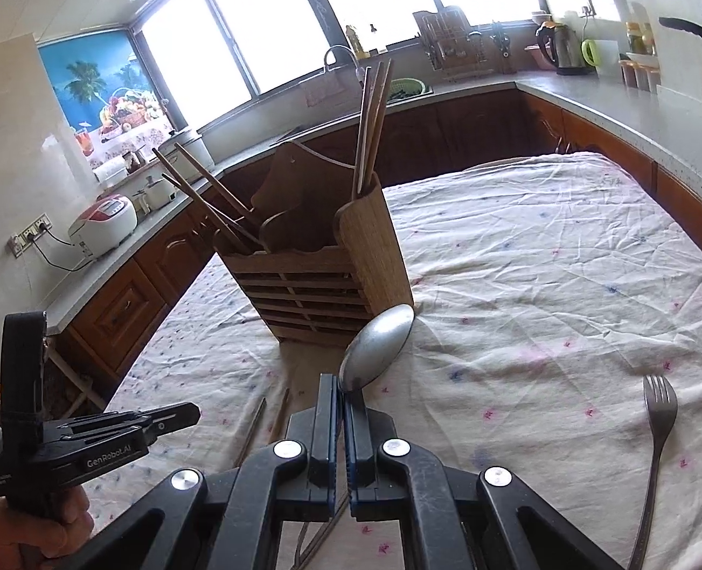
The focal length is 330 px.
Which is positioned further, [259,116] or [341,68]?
[259,116]

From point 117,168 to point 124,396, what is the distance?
5.558 ft

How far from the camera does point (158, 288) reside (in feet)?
3.658

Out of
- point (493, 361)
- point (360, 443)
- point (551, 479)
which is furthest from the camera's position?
point (493, 361)

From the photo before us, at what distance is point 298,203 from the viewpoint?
11.44 inches

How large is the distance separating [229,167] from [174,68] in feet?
4.269

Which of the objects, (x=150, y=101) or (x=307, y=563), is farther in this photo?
(x=150, y=101)

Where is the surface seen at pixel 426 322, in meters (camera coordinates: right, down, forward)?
(0.070, 0.034, 0.301)

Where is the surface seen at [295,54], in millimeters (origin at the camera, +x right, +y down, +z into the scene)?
(-335, -1489, 1740)

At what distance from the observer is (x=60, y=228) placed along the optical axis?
1111 millimetres

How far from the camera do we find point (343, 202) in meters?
0.266

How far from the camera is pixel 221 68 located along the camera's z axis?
1832 millimetres

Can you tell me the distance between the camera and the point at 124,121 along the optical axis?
1.614m

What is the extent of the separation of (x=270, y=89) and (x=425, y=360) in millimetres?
2232

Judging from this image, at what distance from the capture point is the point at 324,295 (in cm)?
26.1

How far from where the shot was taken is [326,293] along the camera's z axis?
0.857 ft

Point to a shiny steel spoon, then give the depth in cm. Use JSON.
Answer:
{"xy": [377, 351], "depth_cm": 10.7}

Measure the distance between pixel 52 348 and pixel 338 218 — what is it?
45.88 inches
